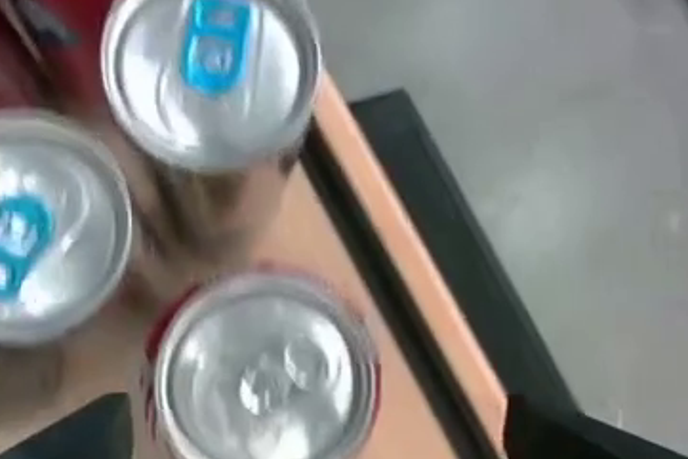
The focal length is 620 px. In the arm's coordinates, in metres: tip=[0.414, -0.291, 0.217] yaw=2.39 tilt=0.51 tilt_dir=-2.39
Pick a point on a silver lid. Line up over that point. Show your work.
Silver lid: at (210, 46)
Going straight down, the gripper lands at: (312, 421)
Gap right in the picture ≈ -0.025 m
Gap up in the picture ≈ 0.089 m
Picture right, in the arm's axes = (cos(yaw), sin(yaw)) = (cos(2.39), sin(2.39)) = (-0.731, 0.683)
Picture up, in the arm's axes = (-sin(yaw), cos(yaw)) = (-0.683, -0.731)
Move = gap right × picture right + gap up × picture up = -0.025 × (-0.731, 0.683) + 0.089 × (-0.683, -0.731) = (-0.043, -0.082) m
New position = tip + move = (0.414, -0.291) + (-0.043, -0.082) = (0.371, -0.373) m
Length of the move = √((-0.043)² + (-0.082)²) = 0.093 m
Lined up already (within 0.02 m)? 0.093 ≥ 0.02, so no
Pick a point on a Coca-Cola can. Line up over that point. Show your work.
Coca-Cola can: at (262, 381)
Going straight down, the gripper lands at: (312, 421)
Gap right in the picture ≈ -0.012 m
Gap up in the picture ≈ 0.010 m
Picture right, in the arm's axes = (cos(yaw), sin(yaw)) = (cos(2.39), sin(2.39)) = (-0.731, 0.683)
Picture up, in the arm's axes = (-sin(yaw), cos(yaw)) = (-0.683, -0.731)
Move = gap right × picture right + gap up × picture up = -0.012 × (-0.731, 0.683) + 0.010 × (-0.683, -0.731) = (0.002, -0.016) m
New position = tip + move = (0.414, -0.291) + (0.002, -0.016) = (0.416, -0.307) m
Length of the move = √(0.002² + (-0.016)²) = 0.016 m
Lined up already (within 0.02 m)? 0.016 < 0.02, so yes
